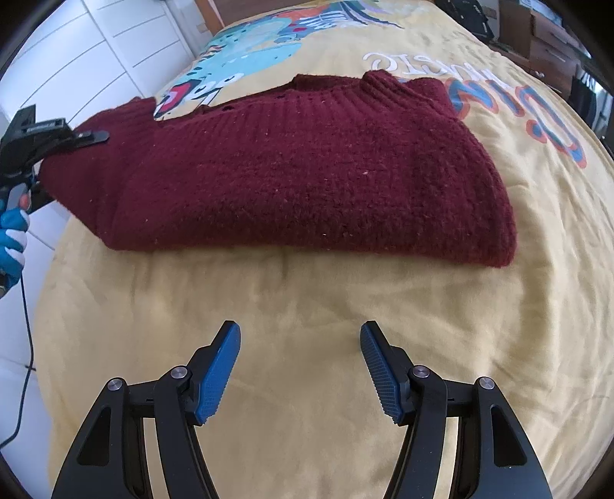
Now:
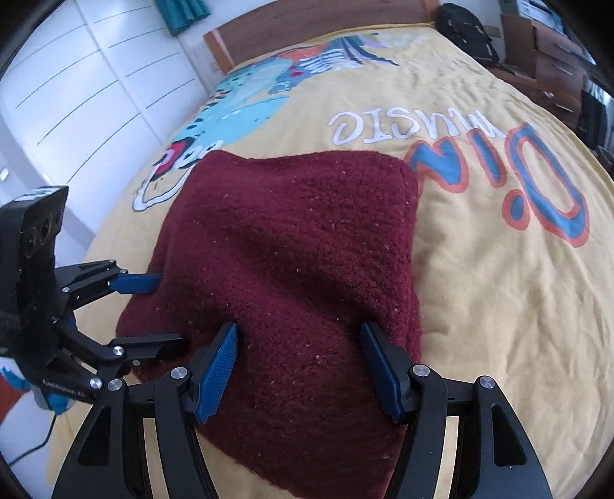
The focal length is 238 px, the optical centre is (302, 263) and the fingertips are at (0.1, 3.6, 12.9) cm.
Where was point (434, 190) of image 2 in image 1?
[479, 107]
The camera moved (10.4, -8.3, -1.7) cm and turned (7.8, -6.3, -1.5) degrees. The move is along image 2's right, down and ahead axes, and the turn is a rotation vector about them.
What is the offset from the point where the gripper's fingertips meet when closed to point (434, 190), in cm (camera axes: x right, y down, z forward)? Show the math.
Same point in image 1: (479, 107)
Lens distortion: too large to triangulate
Depth by eye ≈ 18.6 cm
Right of the camera ≈ 12.0 cm
Down from the camera ≈ -6.6 cm
From the fingertips = (right, down, depth) - fingertips = (12.0, -6.6, 18.6) - (0.1, 3.6, 12.9) = (11.9, -10.2, 5.7) cm
If I closed now, would that point be between the fingertips? no
